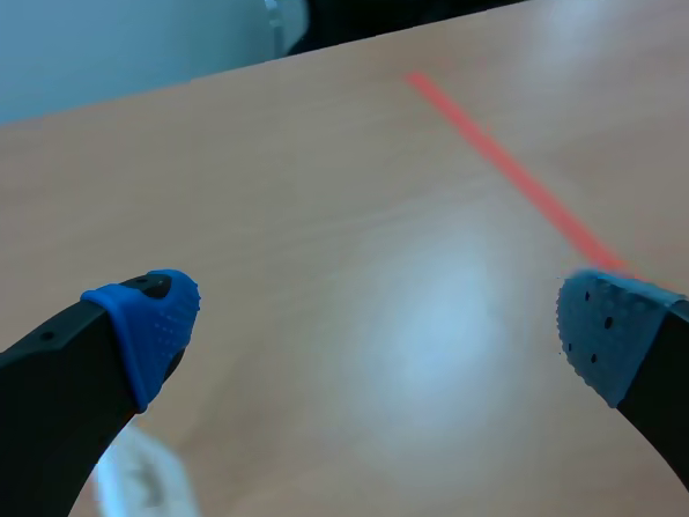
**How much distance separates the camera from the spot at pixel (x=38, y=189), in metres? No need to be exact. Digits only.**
0.39

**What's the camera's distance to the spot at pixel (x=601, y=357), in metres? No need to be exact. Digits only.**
0.09

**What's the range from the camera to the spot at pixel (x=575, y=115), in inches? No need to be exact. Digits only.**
17

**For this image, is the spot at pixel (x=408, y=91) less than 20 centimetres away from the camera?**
no

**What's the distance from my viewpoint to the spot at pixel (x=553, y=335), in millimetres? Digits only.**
289

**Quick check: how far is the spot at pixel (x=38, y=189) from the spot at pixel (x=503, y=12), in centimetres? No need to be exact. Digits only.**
54

